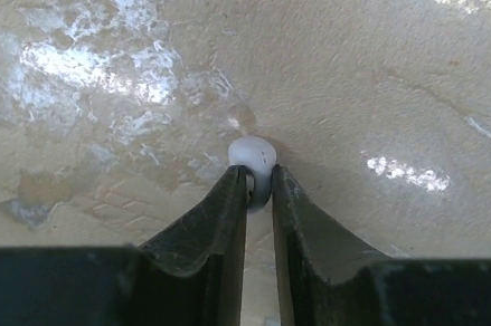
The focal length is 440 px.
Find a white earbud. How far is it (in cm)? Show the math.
Location: (251, 151)
Edge pixels: (244, 137), (269, 198)
Apparent size = √((269 - 244)² + (198 - 137)²) = 66 px
Physical size ≈ 2.3 cm
Depth = focal length · physical size / apparent size = 440 · 2.3 / 66 = 15.3 cm
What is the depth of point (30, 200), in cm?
17.6
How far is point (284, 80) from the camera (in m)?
0.153
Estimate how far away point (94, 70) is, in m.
0.159
